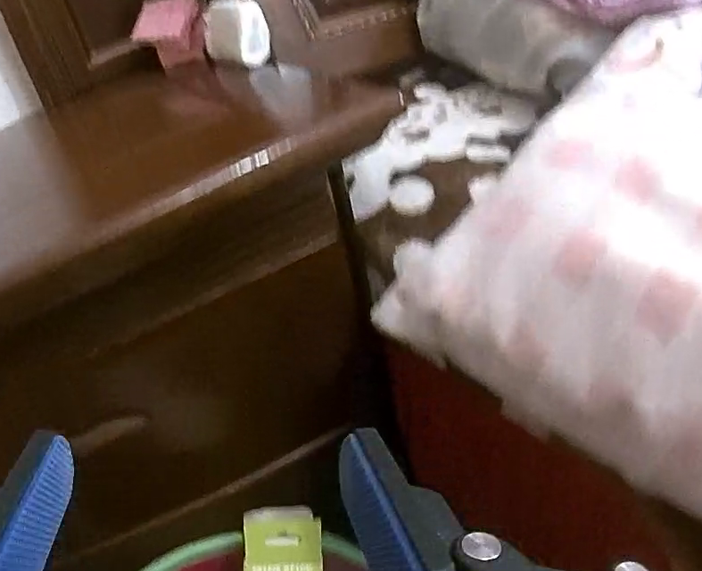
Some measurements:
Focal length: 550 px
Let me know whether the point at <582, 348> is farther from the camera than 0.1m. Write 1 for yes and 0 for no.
1
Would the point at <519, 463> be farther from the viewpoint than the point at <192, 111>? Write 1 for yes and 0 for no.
0
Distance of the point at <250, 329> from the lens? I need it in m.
0.305
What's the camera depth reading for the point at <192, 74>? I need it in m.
0.413
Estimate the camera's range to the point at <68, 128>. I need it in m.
0.374
